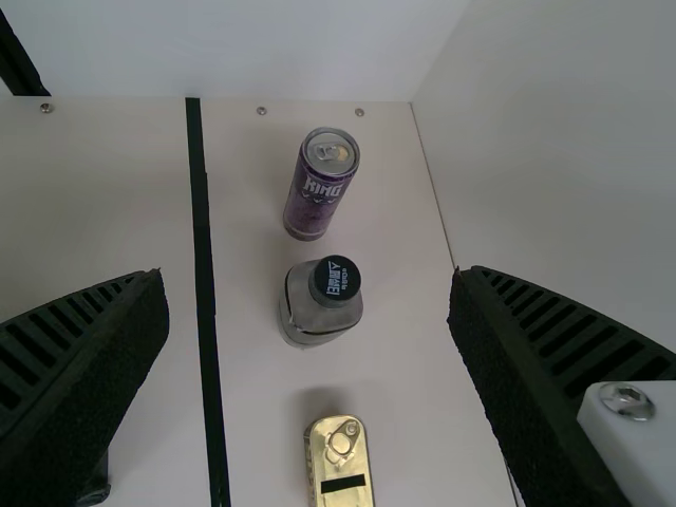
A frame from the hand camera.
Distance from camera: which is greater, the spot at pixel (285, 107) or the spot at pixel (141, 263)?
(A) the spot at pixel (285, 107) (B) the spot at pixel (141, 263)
A
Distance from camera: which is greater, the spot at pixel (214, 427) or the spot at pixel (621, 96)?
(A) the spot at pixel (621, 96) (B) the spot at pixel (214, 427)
B
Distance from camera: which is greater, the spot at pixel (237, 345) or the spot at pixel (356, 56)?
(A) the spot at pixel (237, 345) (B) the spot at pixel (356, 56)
B
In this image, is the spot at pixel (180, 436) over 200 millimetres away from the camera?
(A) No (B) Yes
B
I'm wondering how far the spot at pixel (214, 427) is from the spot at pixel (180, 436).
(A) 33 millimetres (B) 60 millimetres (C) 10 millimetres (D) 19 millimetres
A
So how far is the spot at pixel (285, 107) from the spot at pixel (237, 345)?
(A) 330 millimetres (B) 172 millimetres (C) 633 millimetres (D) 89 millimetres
A
